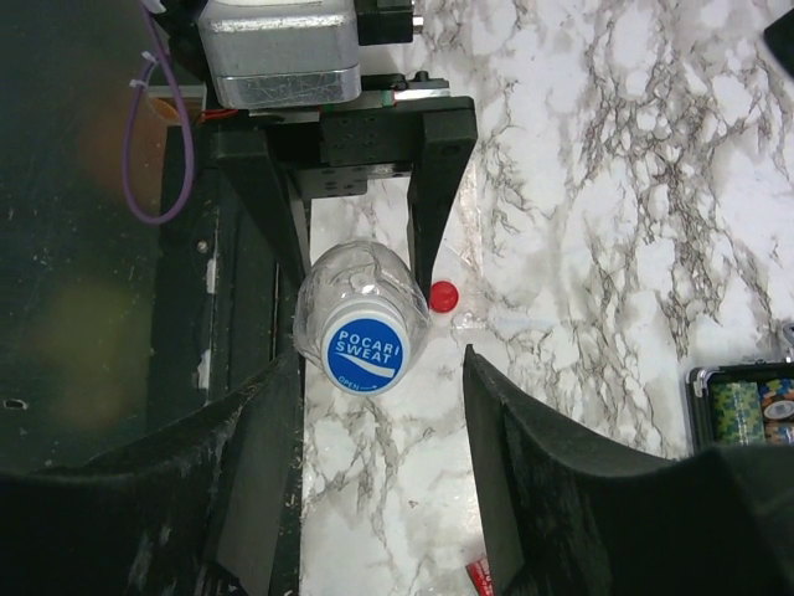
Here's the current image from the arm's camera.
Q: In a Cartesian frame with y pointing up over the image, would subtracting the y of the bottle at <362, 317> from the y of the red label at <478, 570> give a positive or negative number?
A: negative
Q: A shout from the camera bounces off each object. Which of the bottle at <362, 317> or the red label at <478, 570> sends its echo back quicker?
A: the bottle
